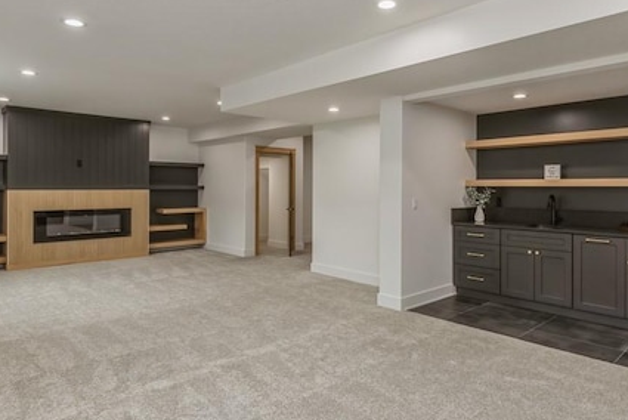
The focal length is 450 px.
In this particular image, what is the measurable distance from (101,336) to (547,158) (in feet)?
16.8

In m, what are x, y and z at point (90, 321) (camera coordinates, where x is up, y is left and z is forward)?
(-1.09, 2.19, 4.69)

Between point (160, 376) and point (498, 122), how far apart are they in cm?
475

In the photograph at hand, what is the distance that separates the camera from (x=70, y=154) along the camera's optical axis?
27.0 ft

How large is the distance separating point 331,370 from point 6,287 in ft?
17.0

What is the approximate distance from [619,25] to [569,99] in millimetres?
2345

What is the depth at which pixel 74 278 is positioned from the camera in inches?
270

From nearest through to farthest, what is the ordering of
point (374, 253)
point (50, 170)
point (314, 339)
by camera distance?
point (314, 339) < point (374, 253) < point (50, 170)

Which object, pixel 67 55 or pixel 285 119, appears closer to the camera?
pixel 67 55

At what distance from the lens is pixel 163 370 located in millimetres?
3425

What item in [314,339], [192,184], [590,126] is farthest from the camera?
[192,184]

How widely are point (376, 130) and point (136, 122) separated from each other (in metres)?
5.09

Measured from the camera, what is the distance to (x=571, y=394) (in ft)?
9.38

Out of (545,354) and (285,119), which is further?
(285,119)

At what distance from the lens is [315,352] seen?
369 cm

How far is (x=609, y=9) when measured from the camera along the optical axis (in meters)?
2.42

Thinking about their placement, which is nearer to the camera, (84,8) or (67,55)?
(84,8)

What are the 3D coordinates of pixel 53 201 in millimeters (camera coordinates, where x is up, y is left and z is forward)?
(165, 4397, 7974)

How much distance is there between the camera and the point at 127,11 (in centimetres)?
334

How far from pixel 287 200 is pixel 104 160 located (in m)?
3.72

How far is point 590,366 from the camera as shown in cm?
329

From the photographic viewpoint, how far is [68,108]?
25.6ft

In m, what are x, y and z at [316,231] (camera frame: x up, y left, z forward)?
(-0.33, -0.06, 7.15)
